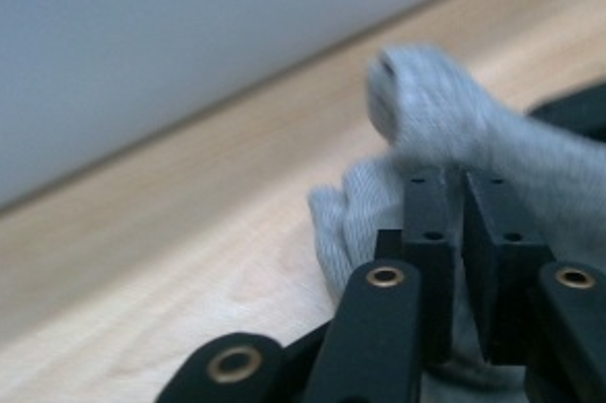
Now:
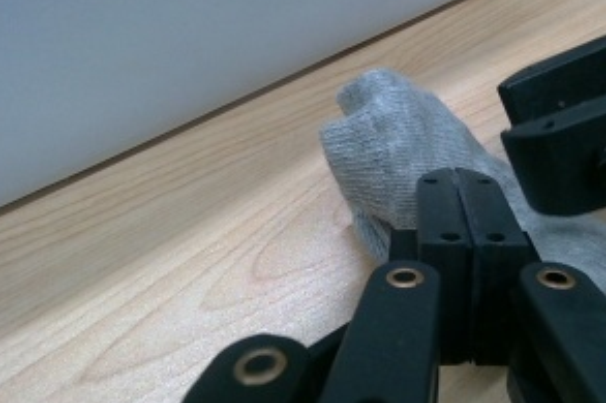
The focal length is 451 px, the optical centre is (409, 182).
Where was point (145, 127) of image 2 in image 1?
[164, 113]
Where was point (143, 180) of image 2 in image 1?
[164, 168]
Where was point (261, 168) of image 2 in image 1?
[283, 156]
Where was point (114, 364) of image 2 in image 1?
[144, 358]
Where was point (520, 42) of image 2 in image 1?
[546, 22]
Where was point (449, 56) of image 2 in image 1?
[473, 37]
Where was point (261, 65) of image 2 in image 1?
[281, 47]
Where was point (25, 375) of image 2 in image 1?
[57, 367]
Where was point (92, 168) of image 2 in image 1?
[111, 155]
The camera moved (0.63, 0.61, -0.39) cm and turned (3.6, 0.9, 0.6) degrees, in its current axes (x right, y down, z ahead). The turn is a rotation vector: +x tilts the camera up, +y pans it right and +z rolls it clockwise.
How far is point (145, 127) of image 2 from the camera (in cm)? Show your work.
Match in image 1: (164, 113)
Lens distortion: small
Without the rotation = (164, 113) rotated by (-3.6, -0.9, -0.6) degrees = (156, 144)
Parallax in y = 144 - 127 = 17 px
Pixels from centre = 144 - 182 = -38 px
Depth = (focal length * move down - pixels from centre * move ahead) / parallax = (451 * 0.61 - (-38) * (-0.39)) / 17 = (275.11 - 14.82) / 17 = 260.29 / 17 = 15.3 cm
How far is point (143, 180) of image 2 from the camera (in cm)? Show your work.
Match in image 1: (164, 168)
Lens distortion: small
Without the rotation = (164, 168) rotated by (-3.6, -0.9, -0.6) degrees = (155, 199)
Parallax in y = 199 - 180 = 19 px
Pixels from centre = 199 - 182 = 17 px
Depth = (focal length * move down - pixels from centre * move ahead) / parallax = (451 * 0.61 - 17 * (-0.39)) / 19 = (275.11 - (-6.63)) / 19 = 281.74 / 19 = 14.8 cm
